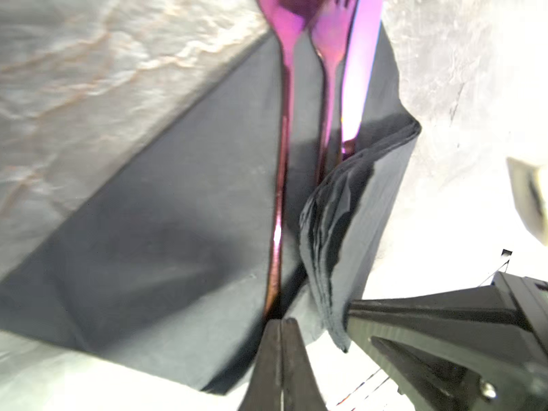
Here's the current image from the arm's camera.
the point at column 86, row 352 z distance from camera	0.09 metres
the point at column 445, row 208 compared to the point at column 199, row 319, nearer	The point at column 199, row 319
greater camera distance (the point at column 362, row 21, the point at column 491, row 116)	The point at column 491, row 116
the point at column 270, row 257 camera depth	0.13 metres
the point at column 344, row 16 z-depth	0.11 metres
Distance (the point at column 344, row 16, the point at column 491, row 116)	0.24 metres
